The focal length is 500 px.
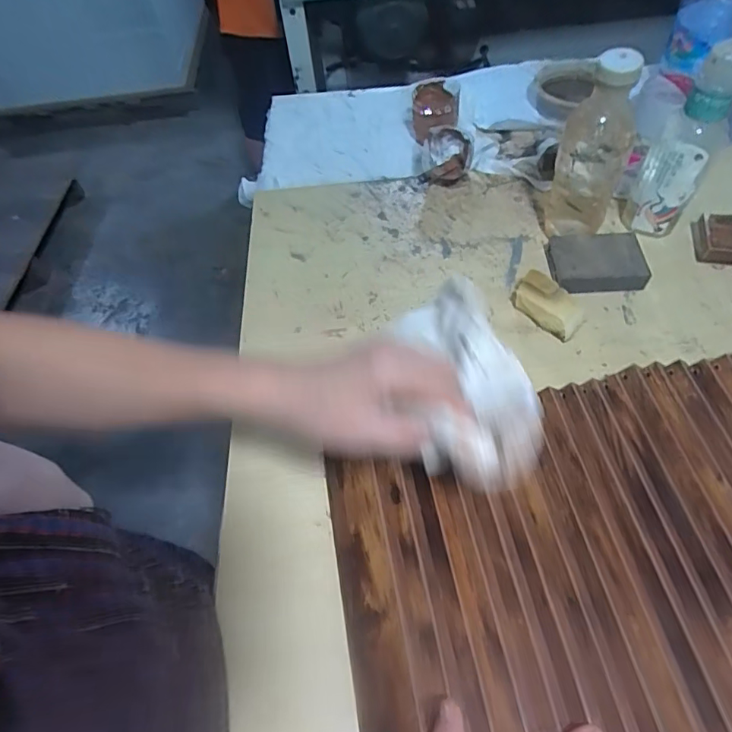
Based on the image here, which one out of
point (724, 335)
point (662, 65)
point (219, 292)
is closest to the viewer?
point (724, 335)

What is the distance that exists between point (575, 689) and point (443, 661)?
9.2 cm

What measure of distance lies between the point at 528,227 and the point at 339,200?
0.25 m

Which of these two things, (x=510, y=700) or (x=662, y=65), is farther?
(x=662, y=65)

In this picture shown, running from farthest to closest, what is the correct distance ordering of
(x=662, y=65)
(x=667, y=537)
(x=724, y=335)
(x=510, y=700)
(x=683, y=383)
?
(x=662, y=65)
(x=724, y=335)
(x=683, y=383)
(x=667, y=537)
(x=510, y=700)

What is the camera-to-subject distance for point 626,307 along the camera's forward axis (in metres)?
0.57

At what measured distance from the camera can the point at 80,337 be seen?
1.128 feet

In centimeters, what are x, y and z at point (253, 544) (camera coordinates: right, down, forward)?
(-10.3, 16.4, 45.6)

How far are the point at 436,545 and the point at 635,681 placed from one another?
0.525 ft

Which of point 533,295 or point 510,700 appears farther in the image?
point 533,295

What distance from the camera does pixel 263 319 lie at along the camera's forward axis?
0.61 metres

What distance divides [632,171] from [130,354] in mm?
624

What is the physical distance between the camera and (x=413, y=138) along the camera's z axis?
2.477ft

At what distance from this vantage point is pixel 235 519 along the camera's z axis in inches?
18.27

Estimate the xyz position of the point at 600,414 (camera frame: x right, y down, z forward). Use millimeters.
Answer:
(212, 44, 452)

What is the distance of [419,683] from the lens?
13.98 inches

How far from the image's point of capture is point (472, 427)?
0.32 meters

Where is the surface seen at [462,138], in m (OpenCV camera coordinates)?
(0.134, -0.316, 0.694)

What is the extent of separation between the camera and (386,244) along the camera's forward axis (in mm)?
642

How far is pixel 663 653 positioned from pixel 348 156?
0.71 m

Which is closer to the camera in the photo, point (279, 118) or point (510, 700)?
point (510, 700)

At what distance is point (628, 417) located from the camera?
44.9cm

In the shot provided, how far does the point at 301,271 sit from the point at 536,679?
484 mm
